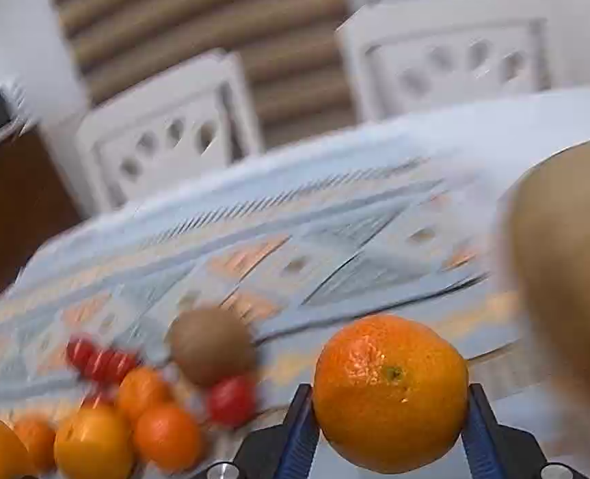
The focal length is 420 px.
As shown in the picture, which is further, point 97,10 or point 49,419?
point 97,10

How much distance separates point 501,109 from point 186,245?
44.2cm

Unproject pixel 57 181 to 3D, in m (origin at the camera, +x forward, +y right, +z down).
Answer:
(1.770, -1.138, -0.300)

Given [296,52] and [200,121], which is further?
[296,52]

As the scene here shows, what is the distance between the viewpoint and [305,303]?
0.295 m

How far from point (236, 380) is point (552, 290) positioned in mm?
188

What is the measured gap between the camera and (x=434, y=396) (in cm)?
9.4

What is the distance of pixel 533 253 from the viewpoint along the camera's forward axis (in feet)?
0.693

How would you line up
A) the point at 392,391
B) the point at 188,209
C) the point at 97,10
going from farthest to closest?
the point at 97,10 → the point at 188,209 → the point at 392,391

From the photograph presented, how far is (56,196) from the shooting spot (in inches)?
68.90

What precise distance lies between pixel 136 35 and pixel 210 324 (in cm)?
184.2

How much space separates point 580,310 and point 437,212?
145 mm

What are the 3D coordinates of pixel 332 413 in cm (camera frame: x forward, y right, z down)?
(10.0, 0.8, 4.4)

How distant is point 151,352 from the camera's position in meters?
0.318

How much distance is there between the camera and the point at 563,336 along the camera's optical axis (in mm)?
180

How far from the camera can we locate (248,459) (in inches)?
3.30

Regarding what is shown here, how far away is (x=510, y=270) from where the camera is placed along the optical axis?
0.178 metres

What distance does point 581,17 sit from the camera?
1.774 feet

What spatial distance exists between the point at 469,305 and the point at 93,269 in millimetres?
429

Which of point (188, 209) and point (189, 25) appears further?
point (189, 25)

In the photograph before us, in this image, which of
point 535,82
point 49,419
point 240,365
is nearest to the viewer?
point 240,365

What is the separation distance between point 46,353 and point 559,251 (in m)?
0.474

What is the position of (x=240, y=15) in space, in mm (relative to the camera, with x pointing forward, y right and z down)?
(1609, -274, -945)
